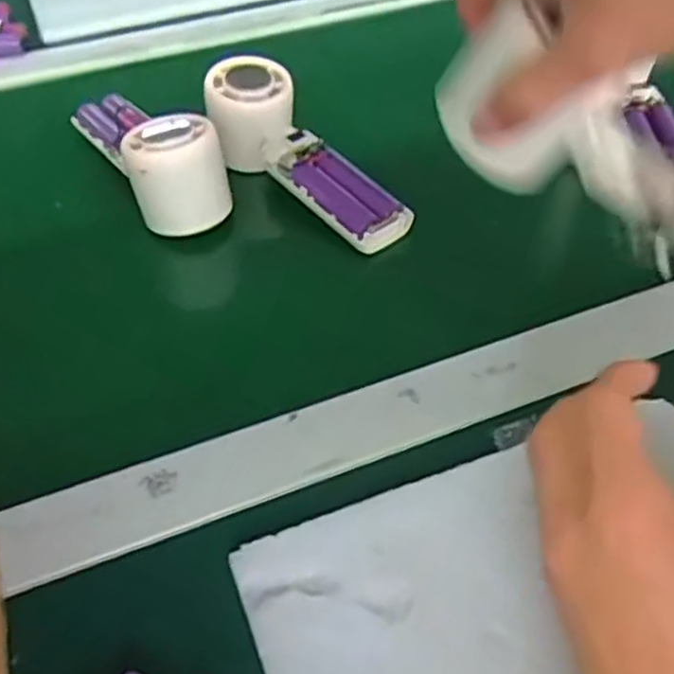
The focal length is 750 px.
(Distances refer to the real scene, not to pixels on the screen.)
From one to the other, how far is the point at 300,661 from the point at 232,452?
4.12 inches

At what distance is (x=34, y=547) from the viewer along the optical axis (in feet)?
1.033

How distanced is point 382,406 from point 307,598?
0.107m

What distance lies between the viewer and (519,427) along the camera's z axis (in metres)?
0.349

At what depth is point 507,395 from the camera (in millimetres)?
367

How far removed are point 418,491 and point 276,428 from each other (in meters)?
0.077

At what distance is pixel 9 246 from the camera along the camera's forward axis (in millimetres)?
479

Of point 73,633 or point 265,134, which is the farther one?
point 265,134

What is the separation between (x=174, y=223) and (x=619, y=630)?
12.79 inches

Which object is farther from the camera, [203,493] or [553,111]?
[203,493]

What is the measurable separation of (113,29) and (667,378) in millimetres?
531

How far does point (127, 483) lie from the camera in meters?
0.335

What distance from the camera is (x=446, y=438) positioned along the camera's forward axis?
0.348 m

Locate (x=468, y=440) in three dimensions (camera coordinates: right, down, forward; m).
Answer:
(0.061, 0.048, 0.346)

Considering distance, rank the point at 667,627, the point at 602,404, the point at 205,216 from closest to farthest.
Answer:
the point at 667,627 < the point at 602,404 < the point at 205,216

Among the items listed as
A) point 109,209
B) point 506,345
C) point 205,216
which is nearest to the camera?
point 506,345

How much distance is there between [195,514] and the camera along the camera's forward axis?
32.3cm

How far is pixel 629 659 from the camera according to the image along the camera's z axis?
0.694 feet

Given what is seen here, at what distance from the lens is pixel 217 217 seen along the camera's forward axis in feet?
1.468

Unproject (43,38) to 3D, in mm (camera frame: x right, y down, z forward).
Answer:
(-245, -249, 631)

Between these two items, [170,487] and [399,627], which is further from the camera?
[170,487]

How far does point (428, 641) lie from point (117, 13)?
0.595 meters

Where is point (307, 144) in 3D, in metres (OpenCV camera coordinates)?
(-0.019, -0.121, 0.472)
